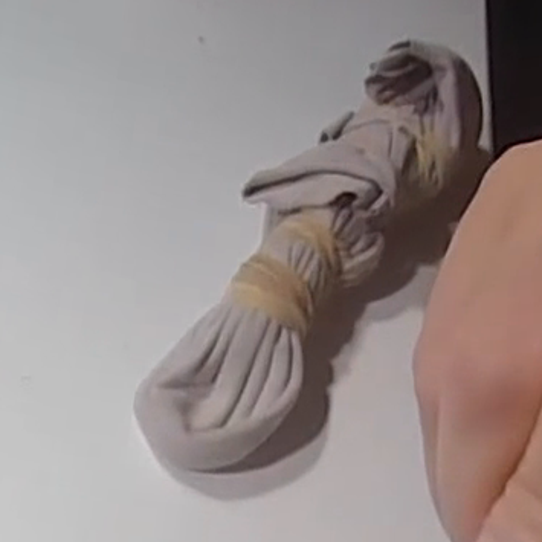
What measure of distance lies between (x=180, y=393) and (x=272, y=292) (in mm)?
39

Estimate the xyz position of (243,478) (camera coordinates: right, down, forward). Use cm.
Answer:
(-0.8, 5.6, 27.9)

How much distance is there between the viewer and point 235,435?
270 mm

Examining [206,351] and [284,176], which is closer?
[206,351]

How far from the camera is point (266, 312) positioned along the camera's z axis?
0.29m

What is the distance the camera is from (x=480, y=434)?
0.418ft

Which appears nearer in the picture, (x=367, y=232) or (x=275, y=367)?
(x=275, y=367)

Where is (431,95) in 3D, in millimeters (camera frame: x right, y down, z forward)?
(53, -59, 338)

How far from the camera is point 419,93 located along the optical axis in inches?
13.30

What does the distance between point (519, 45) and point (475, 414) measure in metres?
0.77

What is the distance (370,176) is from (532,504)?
0.20 meters

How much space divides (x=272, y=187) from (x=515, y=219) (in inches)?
6.57

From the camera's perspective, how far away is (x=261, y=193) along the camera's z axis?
316mm

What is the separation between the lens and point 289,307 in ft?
0.95

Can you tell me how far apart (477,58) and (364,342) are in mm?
272

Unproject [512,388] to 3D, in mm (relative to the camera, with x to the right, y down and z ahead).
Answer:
(29, 14, 124)

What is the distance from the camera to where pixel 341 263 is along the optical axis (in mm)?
309

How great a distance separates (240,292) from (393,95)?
9.4 centimetres

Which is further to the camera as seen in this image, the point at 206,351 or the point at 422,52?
the point at 422,52

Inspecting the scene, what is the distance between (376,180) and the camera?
1.020ft

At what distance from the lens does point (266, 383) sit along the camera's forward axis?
279 millimetres
